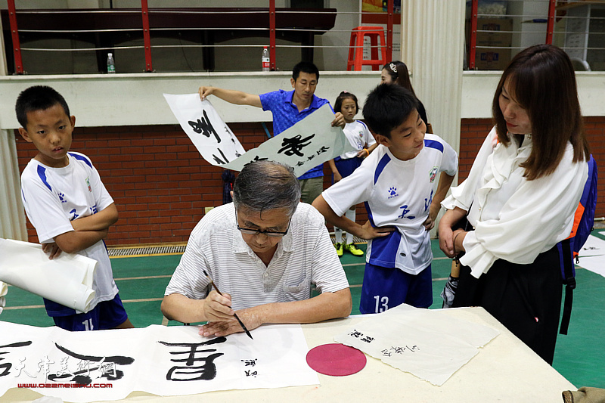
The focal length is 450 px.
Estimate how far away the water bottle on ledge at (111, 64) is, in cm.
488.7
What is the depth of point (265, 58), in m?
4.94
